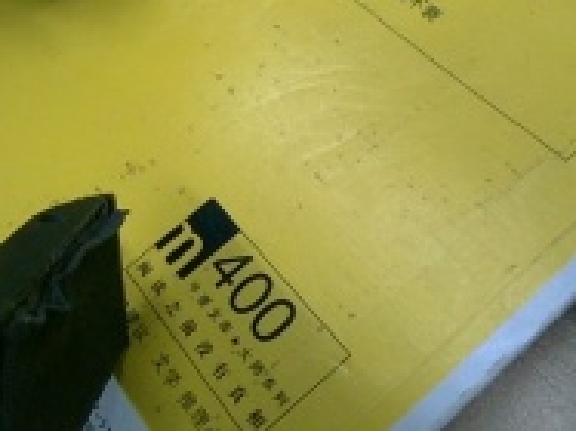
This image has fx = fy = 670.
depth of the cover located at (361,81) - 10.3 centimetres
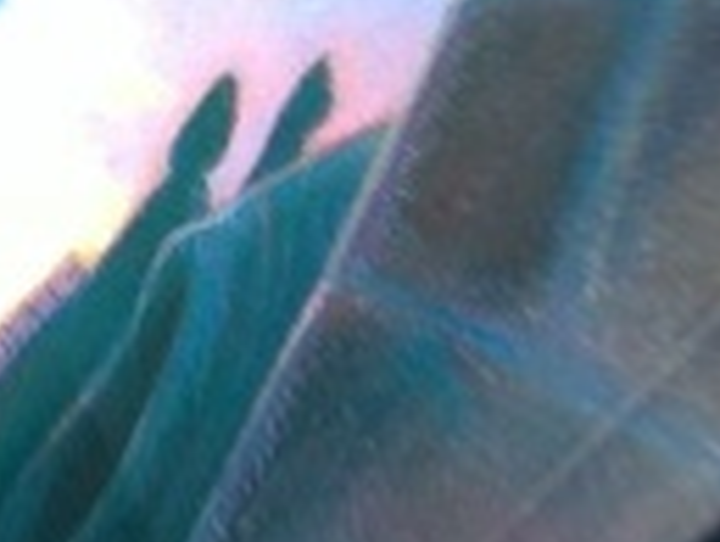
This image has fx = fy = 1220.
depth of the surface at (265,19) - 12.8 centimetres
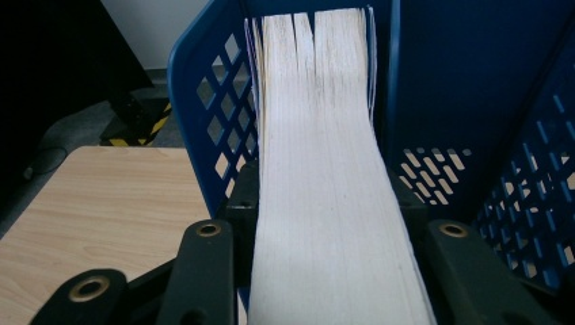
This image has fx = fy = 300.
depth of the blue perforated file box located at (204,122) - 13.8 centimetres
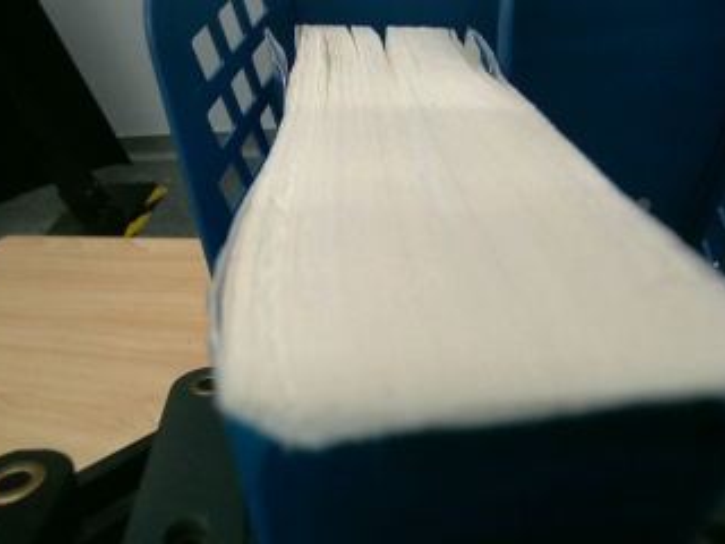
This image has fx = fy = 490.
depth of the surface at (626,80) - 18.6 centimetres
